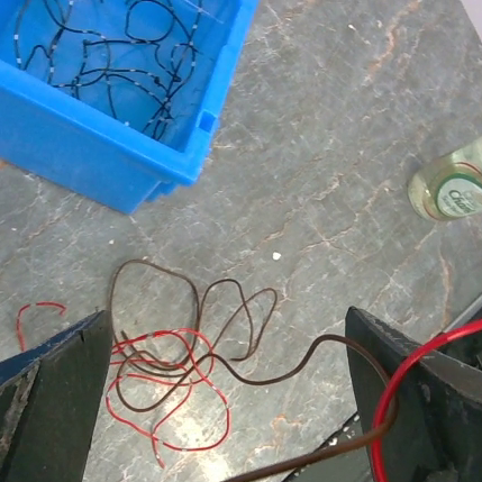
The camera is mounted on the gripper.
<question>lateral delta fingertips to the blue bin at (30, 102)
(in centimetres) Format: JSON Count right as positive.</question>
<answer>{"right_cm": -8.9}</answer>
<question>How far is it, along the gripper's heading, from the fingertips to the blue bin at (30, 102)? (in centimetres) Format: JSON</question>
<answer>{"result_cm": 10.3}</answer>
